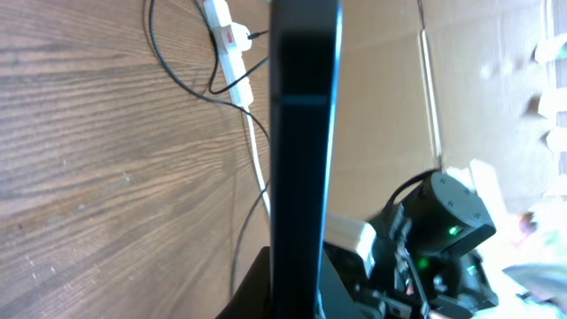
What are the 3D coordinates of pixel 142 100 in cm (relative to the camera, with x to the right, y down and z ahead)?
(-17.2, -7.2, 34.7)

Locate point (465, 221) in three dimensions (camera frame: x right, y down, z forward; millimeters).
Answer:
(149, 51, 235)

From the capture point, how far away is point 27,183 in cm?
22.1

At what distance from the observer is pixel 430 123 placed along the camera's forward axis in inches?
35.11

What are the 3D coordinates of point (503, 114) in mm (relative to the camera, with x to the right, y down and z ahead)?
(647, -134, 840)

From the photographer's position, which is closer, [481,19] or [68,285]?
[68,285]

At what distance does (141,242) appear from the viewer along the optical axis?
0.313m

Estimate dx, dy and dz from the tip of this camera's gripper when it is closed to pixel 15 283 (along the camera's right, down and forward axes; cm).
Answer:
(-19.2, 5.4, 11.0)

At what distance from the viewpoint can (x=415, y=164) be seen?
0.929 m

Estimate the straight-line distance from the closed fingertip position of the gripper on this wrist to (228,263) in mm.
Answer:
410

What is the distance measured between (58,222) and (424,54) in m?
0.946

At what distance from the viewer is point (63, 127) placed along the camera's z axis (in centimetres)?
25.3

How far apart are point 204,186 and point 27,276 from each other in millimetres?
245

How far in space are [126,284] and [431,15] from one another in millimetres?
973

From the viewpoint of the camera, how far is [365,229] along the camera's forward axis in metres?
0.197

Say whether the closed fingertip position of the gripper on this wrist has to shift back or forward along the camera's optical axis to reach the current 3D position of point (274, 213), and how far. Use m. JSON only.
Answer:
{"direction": "back", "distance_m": 0.041}

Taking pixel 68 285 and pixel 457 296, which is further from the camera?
pixel 457 296

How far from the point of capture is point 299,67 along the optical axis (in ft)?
0.142

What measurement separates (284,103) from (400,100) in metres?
0.946

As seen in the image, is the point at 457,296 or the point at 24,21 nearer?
the point at 24,21

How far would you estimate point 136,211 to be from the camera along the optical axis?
1.031 feet

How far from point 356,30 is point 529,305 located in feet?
2.628

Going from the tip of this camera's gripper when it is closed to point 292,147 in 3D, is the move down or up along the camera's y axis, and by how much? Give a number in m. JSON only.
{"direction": "up", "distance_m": 0.036}

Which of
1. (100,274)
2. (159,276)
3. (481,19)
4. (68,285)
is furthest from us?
(481,19)

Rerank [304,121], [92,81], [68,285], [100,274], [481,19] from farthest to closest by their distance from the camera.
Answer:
[481,19], [92,81], [100,274], [68,285], [304,121]

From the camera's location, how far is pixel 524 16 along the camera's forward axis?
0.784m

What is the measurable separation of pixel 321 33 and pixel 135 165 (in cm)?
33.2
